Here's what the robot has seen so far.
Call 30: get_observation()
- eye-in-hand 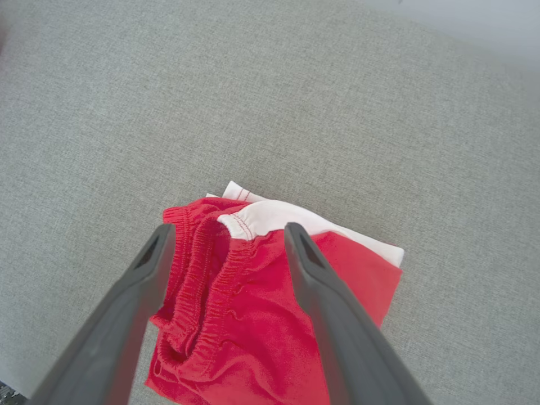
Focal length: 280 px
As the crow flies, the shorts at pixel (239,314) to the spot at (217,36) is 0.236 m.
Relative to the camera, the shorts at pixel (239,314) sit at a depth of 0.175 m.
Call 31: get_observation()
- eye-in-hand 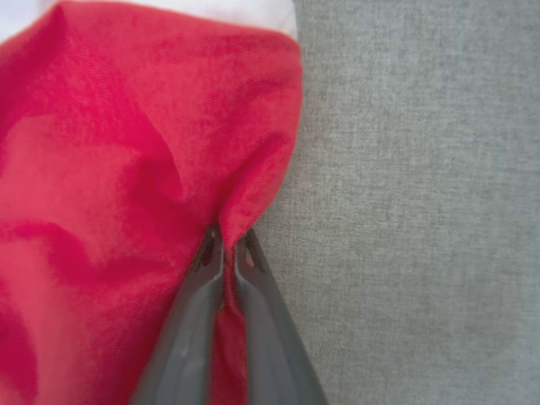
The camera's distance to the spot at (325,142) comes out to 0.096 m.
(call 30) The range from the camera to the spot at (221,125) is 0.228 m.
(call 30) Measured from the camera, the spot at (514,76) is 0.275 m away.
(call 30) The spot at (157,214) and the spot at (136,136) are 0.070 m apart.
